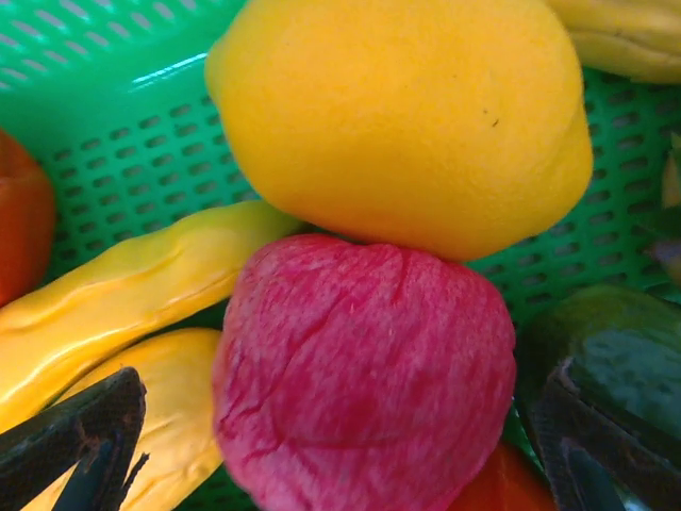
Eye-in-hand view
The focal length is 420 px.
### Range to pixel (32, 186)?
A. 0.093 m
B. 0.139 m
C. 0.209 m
B

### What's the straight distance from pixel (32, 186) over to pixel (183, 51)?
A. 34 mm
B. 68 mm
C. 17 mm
B

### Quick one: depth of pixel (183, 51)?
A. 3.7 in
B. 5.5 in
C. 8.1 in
B

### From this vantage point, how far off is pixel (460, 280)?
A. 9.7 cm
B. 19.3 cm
A

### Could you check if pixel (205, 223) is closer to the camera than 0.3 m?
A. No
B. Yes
B

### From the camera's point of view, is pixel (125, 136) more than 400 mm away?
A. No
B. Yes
A

